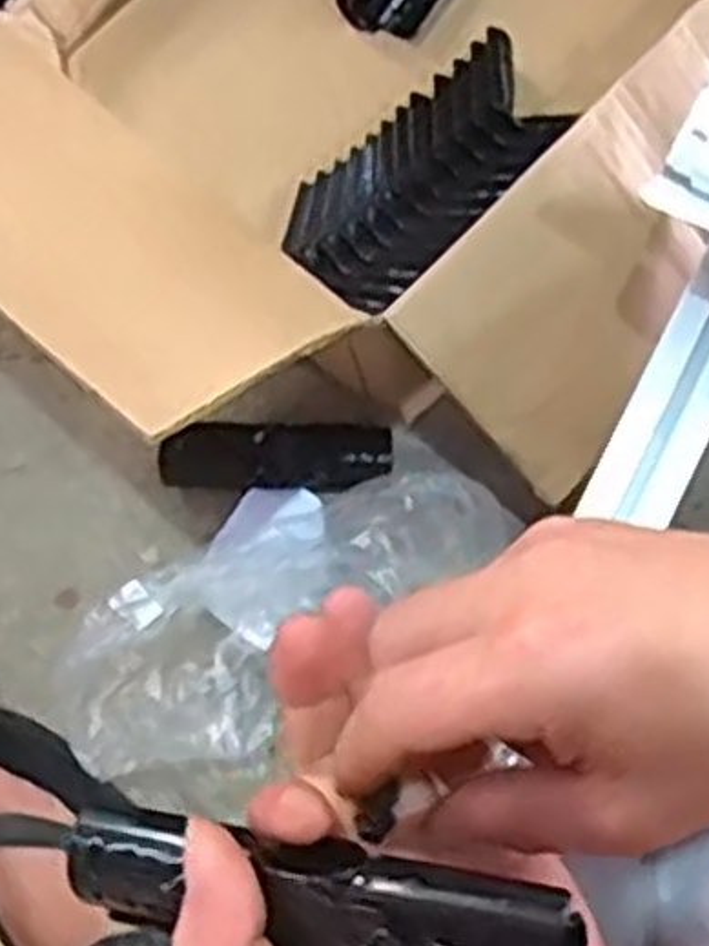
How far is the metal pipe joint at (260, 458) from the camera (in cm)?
72.6
